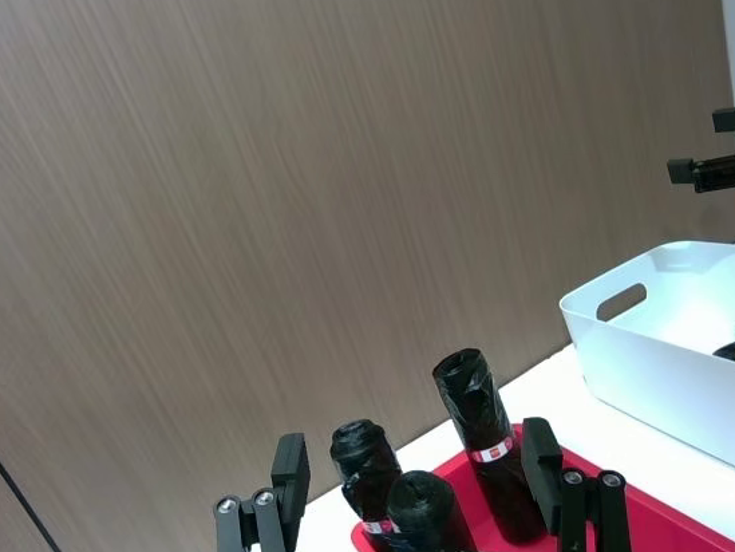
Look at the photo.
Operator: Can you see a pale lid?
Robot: No
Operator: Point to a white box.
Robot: <659, 345>
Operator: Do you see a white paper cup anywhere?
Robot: No
